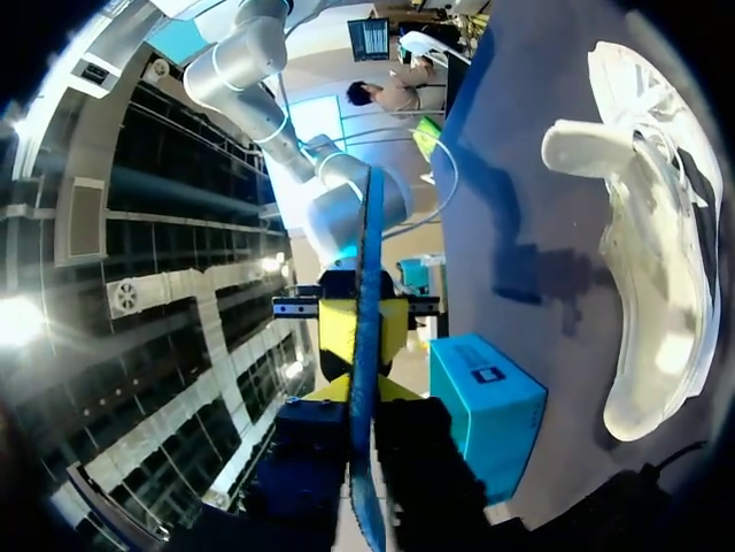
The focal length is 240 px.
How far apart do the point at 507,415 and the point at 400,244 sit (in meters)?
2.058

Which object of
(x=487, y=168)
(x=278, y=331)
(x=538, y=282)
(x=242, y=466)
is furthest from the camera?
(x=278, y=331)

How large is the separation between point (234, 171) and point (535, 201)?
6079 mm

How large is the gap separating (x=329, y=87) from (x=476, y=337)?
8.170 feet

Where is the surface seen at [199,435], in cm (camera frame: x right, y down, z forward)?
(-315.5, 291.2, 311.0)

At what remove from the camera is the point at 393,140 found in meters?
1.919

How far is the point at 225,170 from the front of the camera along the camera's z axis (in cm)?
445.7

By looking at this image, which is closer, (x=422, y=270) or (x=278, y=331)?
(x=422, y=270)

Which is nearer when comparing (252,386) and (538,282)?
(538,282)

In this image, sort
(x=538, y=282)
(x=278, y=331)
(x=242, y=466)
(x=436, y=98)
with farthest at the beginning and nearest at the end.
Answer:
(x=278, y=331) → (x=242, y=466) → (x=436, y=98) → (x=538, y=282)

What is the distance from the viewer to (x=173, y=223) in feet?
10.953

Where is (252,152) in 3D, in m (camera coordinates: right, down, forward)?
(-2.927, -3.345, 5.149)

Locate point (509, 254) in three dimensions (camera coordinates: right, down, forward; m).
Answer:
(0.279, -0.053, 0.410)

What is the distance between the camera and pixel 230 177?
4609 millimetres

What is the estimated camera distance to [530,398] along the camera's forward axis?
0.277m

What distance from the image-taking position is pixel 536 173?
0.270 metres

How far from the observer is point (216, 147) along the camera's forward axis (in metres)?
4.099

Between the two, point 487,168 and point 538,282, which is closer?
point 538,282

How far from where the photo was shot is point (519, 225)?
13.99 inches

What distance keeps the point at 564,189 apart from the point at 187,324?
4930mm

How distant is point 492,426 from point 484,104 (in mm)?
586

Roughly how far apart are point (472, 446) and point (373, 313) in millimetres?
351

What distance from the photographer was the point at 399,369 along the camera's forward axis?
253.3 cm
